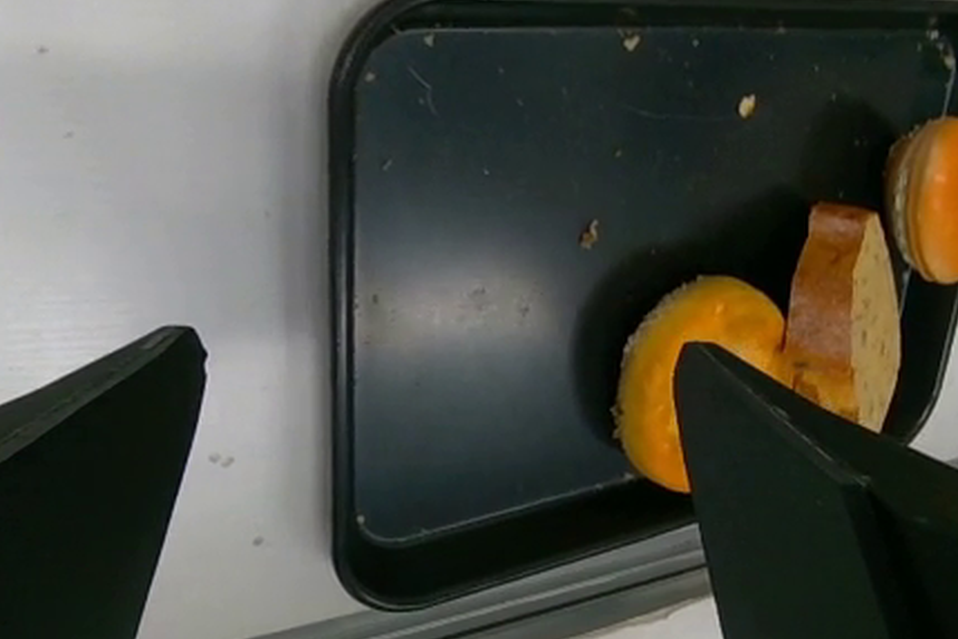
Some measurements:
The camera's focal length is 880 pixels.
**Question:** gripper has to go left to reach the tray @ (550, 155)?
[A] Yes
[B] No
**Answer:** B

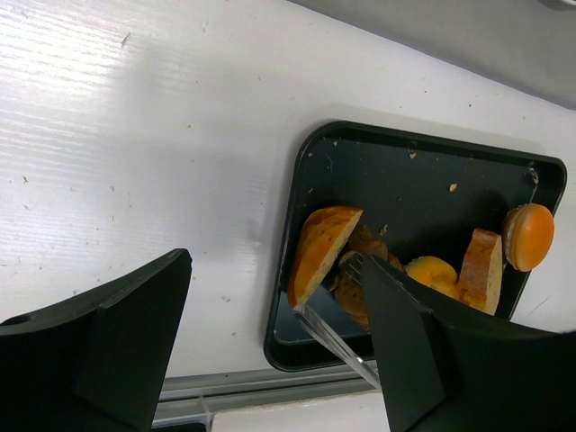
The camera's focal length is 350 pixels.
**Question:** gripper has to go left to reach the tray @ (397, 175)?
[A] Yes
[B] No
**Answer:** B

